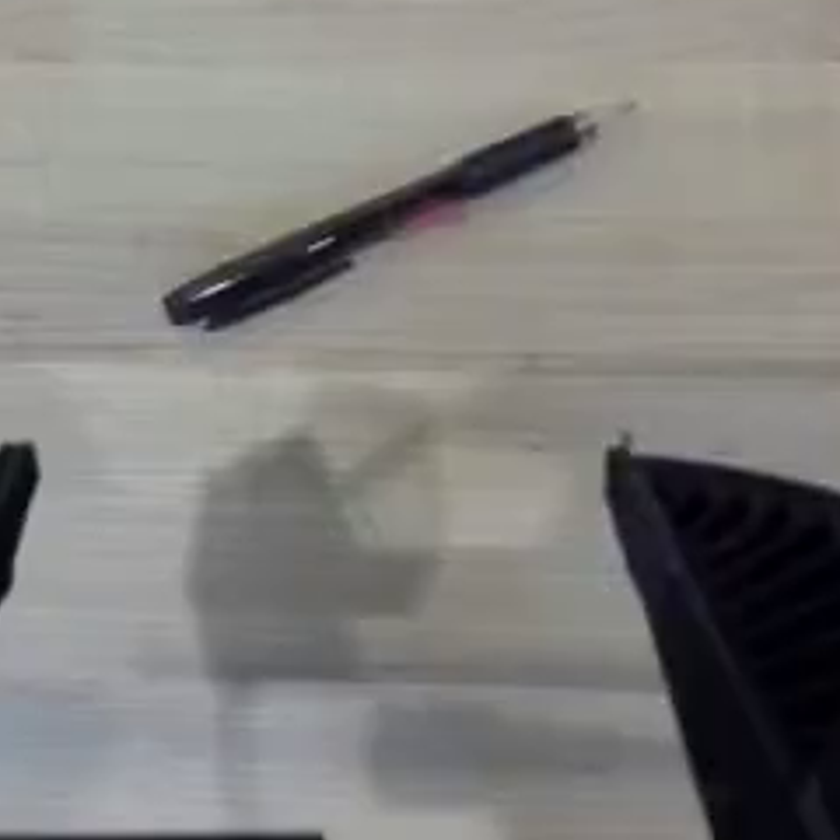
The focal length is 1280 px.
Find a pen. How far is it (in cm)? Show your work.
Position in the image: (383, 215)
Edge pixels: (166, 321), (601, 128)
Size in pixels = sqrt((601 - 166)**2 + (321 - 128)**2) = 476 px
Actual size ~ 13.8 cm
Distance = focal length * actual size / size in pixels = 1280 * 13.8 / 476 = 37.1 cm
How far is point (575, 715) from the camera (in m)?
0.359
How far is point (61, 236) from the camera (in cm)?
38.3
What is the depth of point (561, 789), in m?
0.358
